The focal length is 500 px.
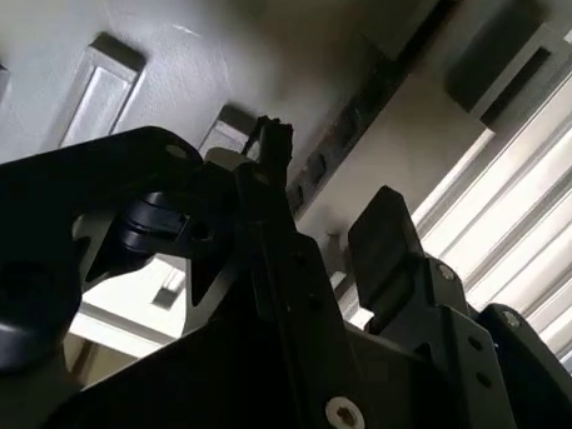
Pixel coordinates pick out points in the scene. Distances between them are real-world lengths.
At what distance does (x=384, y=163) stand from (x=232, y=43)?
0.072 meters

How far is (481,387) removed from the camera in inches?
3.14

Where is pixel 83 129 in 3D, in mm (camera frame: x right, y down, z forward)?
(-70, -30, 173)

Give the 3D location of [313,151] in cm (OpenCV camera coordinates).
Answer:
(1.1, -2.4, 18.7)

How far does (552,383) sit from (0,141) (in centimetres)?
18.6

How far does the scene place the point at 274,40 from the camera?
16.5cm

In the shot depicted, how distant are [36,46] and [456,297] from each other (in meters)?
0.151

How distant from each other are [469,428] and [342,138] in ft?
0.389

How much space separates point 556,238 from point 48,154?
0.214 meters

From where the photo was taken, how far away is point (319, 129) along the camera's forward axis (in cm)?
18.3

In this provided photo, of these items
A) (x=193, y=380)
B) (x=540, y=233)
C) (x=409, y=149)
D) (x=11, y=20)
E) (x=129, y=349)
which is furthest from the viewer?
(x=129, y=349)

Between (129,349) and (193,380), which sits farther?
(129,349)

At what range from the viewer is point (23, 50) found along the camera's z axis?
6.48 inches

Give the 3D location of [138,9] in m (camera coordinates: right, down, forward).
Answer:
(-0.047, -0.066, 0.159)

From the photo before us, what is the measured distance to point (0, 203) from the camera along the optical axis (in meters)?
0.076

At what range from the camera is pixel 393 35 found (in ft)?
0.490

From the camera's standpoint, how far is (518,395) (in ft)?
0.318

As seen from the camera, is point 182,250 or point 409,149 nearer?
point 182,250

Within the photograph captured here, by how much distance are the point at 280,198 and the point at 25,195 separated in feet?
0.163

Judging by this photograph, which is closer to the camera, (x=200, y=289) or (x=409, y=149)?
(x=200, y=289)

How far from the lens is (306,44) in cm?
16.7

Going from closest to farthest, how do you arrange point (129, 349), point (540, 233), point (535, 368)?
point (535, 368) < point (540, 233) < point (129, 349)

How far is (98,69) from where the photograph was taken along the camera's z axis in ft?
0.530
